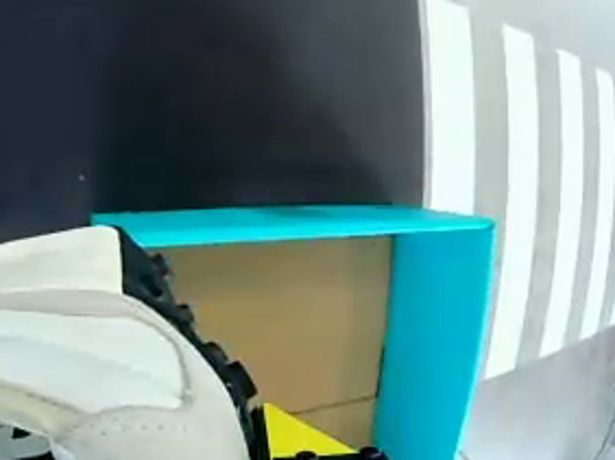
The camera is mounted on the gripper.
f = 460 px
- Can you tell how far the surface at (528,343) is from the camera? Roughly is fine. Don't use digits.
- six feet
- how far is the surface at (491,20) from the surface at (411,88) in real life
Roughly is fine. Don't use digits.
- five feet
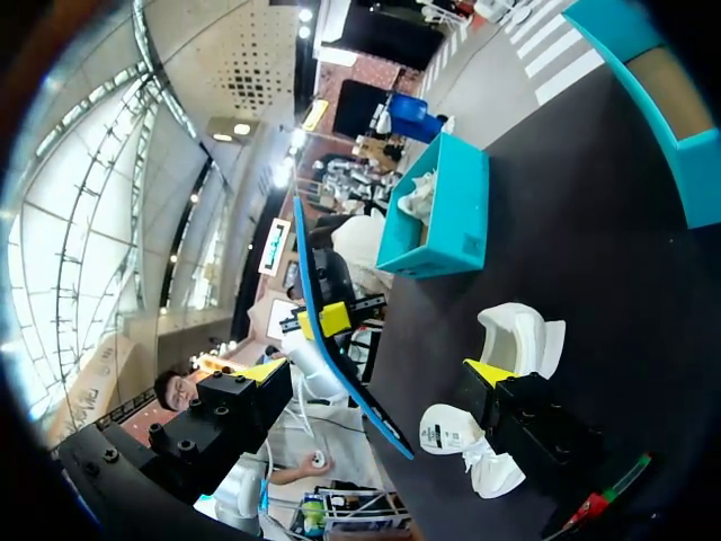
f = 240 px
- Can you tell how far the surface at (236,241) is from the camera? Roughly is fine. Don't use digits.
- twenty-one feet
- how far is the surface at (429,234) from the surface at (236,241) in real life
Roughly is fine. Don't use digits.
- twenty-five feet
